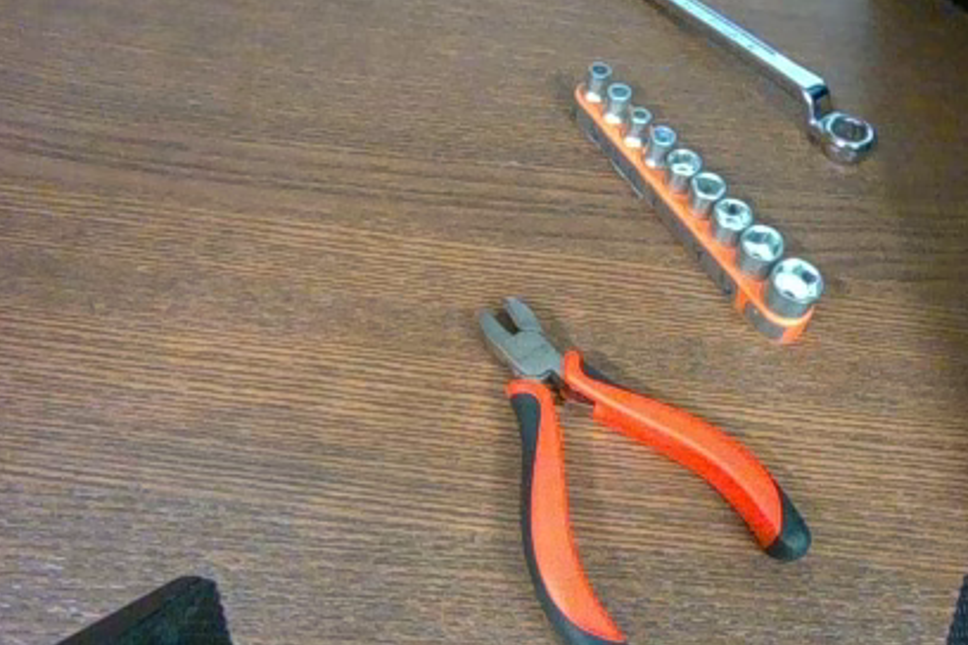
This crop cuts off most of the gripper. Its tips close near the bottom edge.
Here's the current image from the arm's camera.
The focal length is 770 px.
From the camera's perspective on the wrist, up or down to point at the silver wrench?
up
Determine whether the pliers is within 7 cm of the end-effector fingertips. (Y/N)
N
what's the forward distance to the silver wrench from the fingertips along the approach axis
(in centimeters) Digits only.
22.4
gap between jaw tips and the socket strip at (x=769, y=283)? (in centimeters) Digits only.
15.5
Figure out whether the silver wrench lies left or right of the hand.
right
